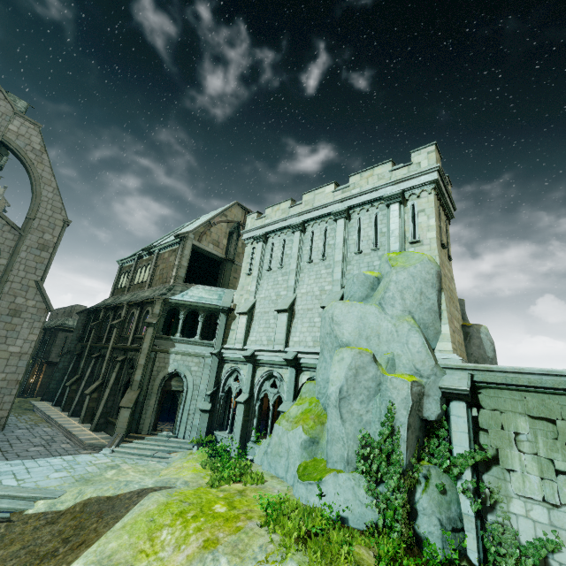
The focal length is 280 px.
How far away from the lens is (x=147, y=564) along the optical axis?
7016 millimetres

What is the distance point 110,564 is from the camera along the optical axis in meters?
7.03

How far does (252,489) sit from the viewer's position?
10289 mm

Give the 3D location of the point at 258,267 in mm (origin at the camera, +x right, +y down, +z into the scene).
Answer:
(-1721, -1095, 20031)

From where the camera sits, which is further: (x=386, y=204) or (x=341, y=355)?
(x=386, y=204)

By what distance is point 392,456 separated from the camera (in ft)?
29.7

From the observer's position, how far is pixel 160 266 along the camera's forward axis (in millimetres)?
24594

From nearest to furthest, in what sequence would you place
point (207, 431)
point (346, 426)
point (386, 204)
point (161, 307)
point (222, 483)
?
point (346, 426), point (222, 483), point (386, 204), point (207, 431), point (161, 307)

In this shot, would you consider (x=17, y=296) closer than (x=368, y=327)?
No

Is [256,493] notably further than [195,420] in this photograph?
No

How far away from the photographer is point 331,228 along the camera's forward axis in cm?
1719

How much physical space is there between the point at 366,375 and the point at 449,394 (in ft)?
9.44

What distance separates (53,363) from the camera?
3675cm

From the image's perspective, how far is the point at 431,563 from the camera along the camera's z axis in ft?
24.8

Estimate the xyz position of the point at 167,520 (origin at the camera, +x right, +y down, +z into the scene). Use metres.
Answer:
(-3.39, 6.97, 8.30)

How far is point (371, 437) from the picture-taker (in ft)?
30.5

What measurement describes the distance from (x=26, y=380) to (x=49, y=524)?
136 ft

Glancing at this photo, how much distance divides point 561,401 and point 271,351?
11.8m

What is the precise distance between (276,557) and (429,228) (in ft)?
43.7

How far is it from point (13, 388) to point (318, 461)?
64.1 feet

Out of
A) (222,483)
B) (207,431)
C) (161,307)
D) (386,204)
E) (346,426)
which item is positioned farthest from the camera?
(161,307)

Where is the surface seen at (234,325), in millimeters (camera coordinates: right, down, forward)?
(-3337, 2970, 19594)

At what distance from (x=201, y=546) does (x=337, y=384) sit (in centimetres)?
591
